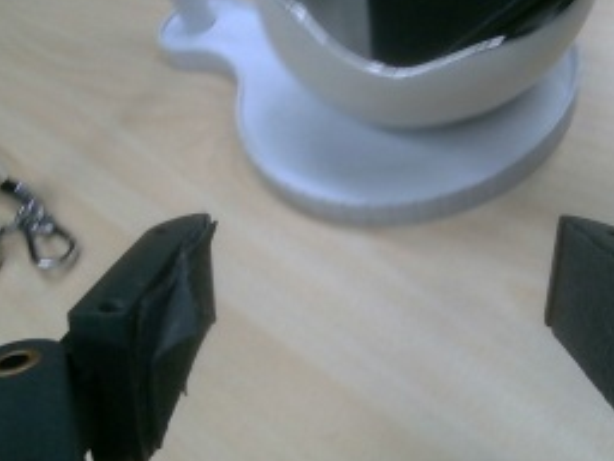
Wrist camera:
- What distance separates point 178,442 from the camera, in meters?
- Approximately 0.204 m.
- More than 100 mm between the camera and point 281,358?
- Yes.
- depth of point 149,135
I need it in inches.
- Approximately 12.1 in.
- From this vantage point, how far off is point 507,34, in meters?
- Approximately 0.164 m.
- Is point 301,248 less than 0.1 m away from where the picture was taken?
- No.
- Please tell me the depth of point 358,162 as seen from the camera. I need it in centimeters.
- Approximately 23.7 cm.
